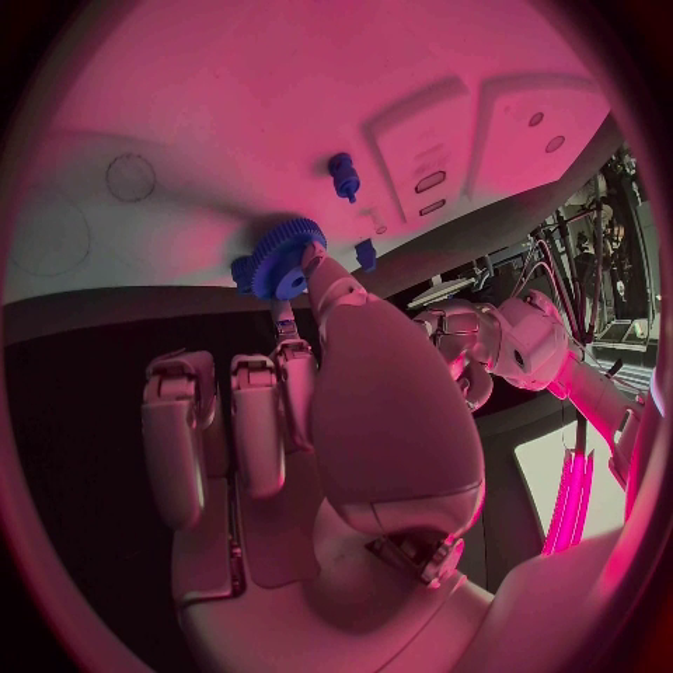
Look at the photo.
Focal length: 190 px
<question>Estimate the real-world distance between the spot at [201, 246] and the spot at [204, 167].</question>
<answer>5 cm</answer>
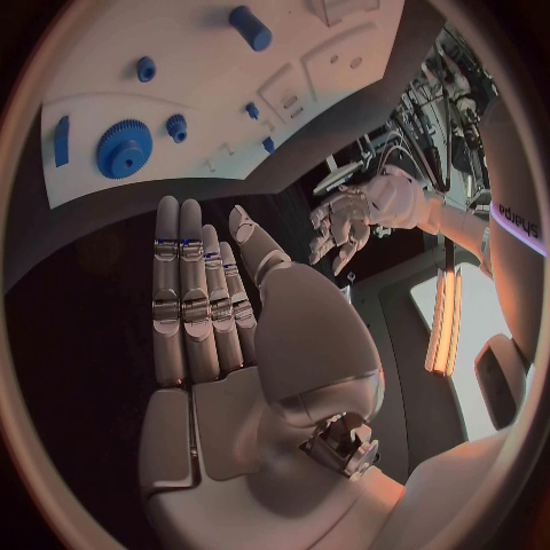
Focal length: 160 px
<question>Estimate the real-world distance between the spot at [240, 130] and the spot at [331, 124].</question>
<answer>28 cm</answer>
